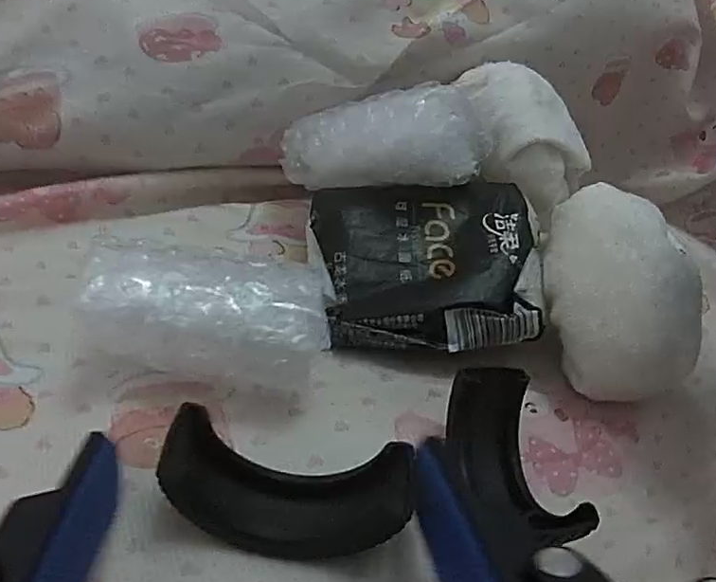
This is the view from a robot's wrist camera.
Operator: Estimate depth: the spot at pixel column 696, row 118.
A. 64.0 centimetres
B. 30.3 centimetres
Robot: B
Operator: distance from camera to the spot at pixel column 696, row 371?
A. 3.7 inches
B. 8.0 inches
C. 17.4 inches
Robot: B
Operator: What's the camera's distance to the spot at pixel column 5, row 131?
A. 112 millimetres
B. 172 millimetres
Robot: B
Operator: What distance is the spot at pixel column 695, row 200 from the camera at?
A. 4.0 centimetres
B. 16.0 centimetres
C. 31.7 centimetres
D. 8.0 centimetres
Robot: C
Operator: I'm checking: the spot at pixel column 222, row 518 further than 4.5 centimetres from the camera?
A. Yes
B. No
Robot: A
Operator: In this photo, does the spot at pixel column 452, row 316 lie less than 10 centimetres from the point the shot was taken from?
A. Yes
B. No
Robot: B
